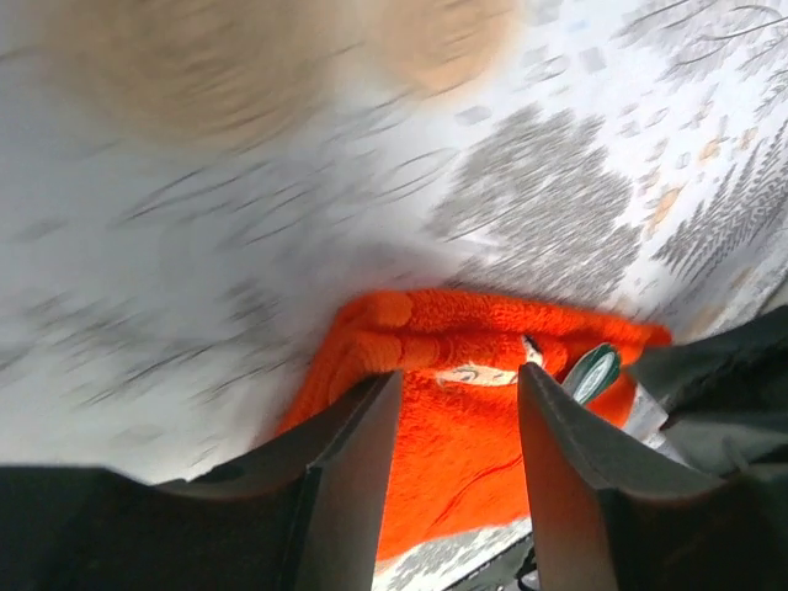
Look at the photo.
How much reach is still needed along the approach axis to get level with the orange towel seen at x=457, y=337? The orange towel seen at x=457, y=337 is 0.8 centimetres ahead.
